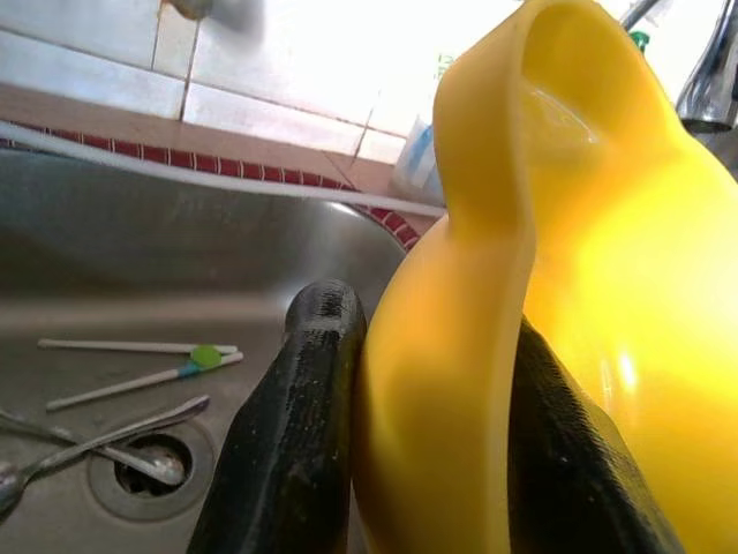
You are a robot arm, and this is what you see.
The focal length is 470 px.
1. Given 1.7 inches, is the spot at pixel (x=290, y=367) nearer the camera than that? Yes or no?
No.
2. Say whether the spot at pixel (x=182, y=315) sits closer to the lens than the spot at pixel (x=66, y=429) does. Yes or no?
No.
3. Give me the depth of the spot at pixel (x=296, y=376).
About 2.5 inches.
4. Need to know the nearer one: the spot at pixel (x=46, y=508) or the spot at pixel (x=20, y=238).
The spot at pixel (x=46, y=508).
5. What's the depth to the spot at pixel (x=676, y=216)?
About 5.0 inches.
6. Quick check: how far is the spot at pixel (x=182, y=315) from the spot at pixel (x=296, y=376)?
About 15.4 inches.
